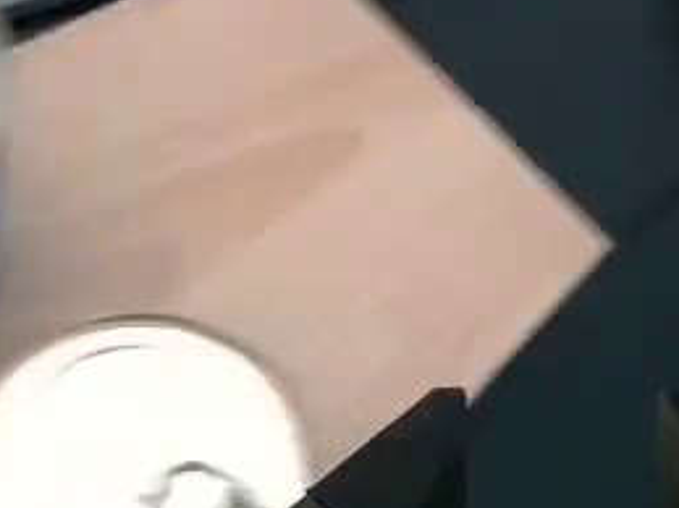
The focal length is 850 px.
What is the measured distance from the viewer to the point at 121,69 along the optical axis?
324 millimetres

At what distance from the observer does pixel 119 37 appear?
1.078ft

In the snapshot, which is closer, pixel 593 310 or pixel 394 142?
pixel 394 142

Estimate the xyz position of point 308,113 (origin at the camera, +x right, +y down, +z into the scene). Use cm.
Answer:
(-1.1, -5.4, 34.1)

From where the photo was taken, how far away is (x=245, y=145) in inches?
12.81

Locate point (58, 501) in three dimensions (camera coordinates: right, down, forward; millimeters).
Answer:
(-66, 60, 214)

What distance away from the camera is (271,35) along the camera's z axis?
35.1 centimetres

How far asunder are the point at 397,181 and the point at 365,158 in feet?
0.05

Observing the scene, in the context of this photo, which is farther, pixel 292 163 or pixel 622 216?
pixel 622 216

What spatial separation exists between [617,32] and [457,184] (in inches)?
8.29

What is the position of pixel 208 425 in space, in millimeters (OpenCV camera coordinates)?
(-33, 45, 231)

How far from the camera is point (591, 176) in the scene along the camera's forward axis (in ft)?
1.40

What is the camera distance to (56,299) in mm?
279

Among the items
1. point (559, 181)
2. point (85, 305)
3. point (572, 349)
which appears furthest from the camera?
point (559, 181)

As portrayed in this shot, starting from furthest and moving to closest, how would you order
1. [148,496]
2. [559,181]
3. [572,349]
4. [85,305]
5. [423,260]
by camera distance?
[559,181] → [572,349] → [423,260] → [85,305] → [148,496]

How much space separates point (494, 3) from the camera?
0.47 meters

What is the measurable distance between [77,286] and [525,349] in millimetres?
186

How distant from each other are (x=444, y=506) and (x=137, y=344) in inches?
6.71

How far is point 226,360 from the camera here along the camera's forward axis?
251 millimetres

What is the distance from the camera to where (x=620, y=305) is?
394 mm

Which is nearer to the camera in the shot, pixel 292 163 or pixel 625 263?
pixel 292 163

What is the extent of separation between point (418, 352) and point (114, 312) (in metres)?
0.10

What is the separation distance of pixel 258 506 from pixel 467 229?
15.3cm
